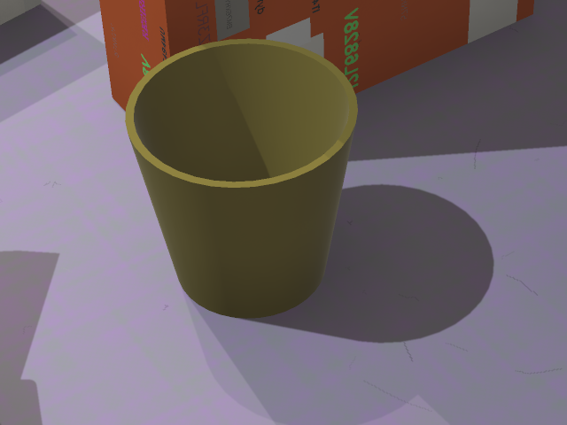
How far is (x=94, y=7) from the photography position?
2.478ft

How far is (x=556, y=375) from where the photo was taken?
58.5 centimetres

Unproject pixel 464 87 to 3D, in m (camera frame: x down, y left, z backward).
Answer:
(-0.054, -0.078, -0.705)

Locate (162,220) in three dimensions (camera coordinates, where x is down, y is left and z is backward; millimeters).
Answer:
(3, 43, -589)

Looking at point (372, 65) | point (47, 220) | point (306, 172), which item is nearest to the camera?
point (306, 172)

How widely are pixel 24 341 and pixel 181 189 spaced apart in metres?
0.095

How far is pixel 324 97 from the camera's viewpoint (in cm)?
60.0

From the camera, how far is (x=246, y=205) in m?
0.556

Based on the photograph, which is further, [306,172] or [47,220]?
[47,220]

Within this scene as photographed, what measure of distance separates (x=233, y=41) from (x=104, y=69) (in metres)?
0.130

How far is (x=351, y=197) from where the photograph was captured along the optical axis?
65.6 cm

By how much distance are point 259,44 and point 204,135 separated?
1.68 inches

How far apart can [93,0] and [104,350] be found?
0.717 ft

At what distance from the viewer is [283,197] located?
1.828ft

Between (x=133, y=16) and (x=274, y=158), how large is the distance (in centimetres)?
8.0

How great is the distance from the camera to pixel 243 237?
22.45 inches

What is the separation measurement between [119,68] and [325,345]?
16.1cm

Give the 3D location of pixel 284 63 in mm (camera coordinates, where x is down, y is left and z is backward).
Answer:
(-55, 0, -606)

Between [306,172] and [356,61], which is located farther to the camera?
[356,61]

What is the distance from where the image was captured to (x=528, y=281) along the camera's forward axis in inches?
24.38

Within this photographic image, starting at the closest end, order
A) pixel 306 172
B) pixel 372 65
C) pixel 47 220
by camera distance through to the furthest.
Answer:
pixel 306 172
pixel 47 220
pixel 372 65

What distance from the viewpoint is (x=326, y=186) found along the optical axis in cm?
56.9

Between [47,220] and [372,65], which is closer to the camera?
[47,220]
